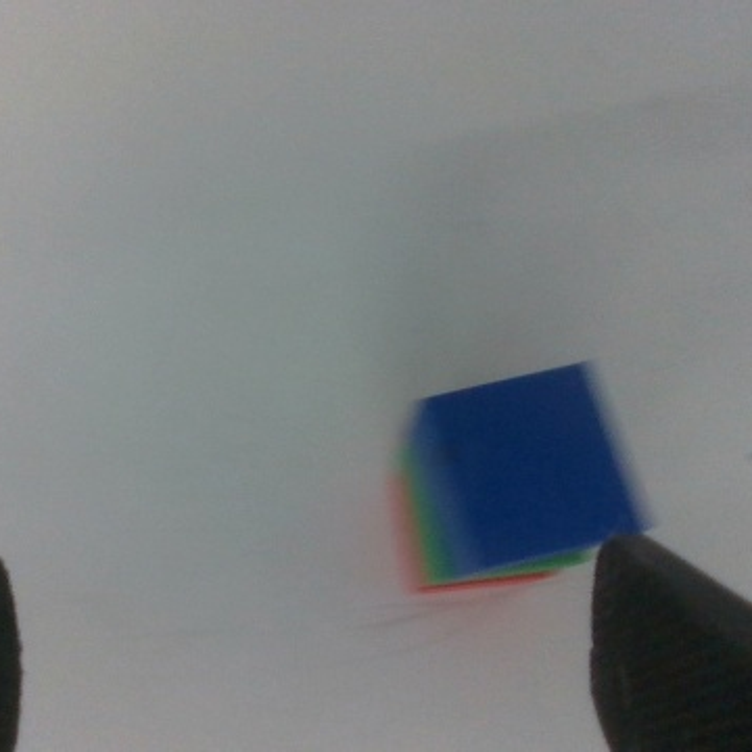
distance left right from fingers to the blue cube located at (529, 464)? 2.6 inches to the right
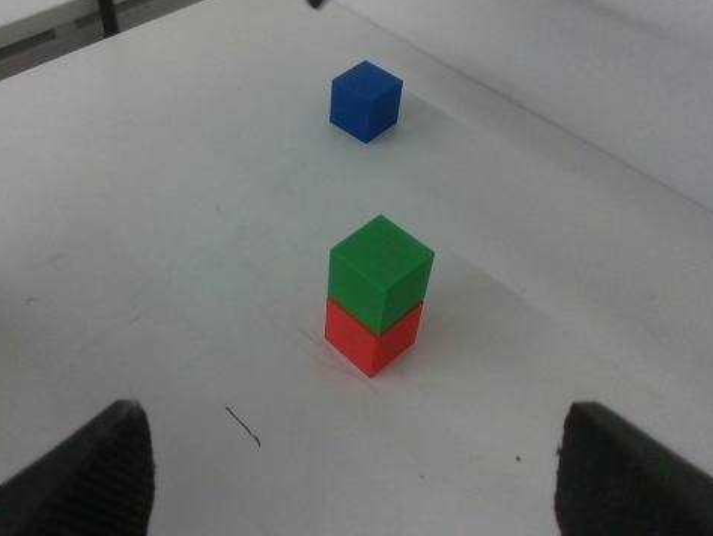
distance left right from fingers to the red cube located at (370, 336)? 1.1 inches to the right
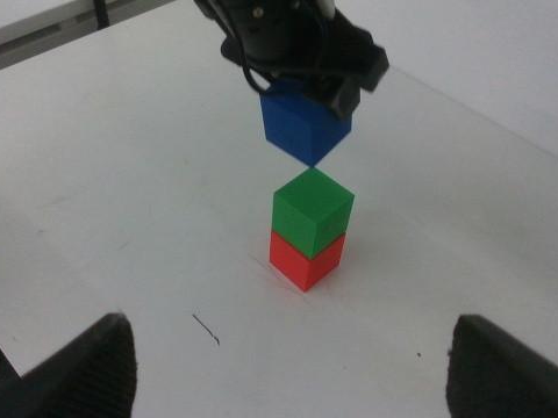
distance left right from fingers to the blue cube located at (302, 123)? 0.8 inches to the right
